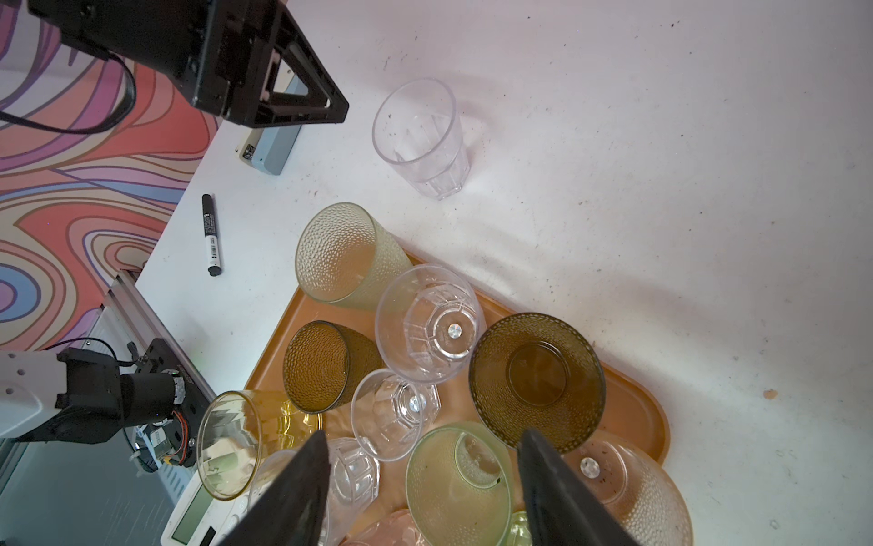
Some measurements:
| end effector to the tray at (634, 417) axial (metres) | 0.099 |
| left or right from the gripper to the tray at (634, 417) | right |
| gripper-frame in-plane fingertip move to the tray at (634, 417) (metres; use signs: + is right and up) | 0.169, -0.112 |
